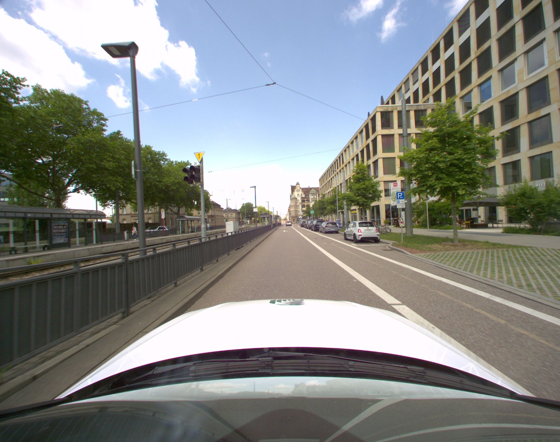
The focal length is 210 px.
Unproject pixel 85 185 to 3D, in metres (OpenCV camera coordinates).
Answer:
(-26.93, -4.62, 28.36)

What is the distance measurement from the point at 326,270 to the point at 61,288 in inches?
221

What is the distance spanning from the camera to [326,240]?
16.2 meters

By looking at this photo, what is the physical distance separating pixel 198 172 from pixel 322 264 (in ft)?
16.7

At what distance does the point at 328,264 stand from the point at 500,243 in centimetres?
955

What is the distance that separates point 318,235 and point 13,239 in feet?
75.3

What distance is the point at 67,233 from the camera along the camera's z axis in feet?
54.6

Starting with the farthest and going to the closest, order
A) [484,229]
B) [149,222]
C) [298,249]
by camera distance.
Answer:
[149,222] → [484,229] → [298,249]

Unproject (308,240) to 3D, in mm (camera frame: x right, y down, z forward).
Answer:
(1984, 1618, 16792)

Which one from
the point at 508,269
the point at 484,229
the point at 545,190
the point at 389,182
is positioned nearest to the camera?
the point at 508,269

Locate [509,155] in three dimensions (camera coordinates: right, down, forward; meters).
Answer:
(26.04, -7.31, 24.19)

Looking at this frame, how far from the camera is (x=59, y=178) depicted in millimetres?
28350

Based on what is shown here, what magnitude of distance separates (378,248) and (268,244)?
6.97 meters

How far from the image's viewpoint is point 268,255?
937cm

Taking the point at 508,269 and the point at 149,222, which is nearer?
the point at 508,269

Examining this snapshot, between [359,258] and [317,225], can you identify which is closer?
[359,258]

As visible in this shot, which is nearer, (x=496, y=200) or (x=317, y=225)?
(x=496, y=200)

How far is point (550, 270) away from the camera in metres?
5.64

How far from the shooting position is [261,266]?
725 cm

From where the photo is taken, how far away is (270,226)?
34.4 meters

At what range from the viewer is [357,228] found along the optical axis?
14188 millimetres

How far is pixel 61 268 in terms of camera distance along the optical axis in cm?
1002

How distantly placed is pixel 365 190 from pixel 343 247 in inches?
556
